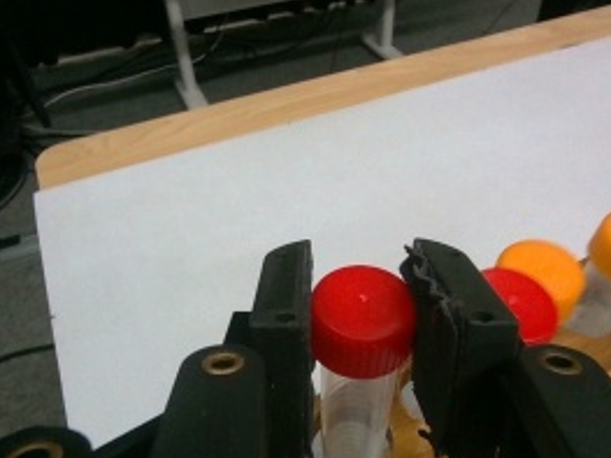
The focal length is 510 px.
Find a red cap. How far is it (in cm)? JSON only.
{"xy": [363, 312], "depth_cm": 8.7}
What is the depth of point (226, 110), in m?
0.470
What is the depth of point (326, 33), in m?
2.031
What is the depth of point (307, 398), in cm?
7.9
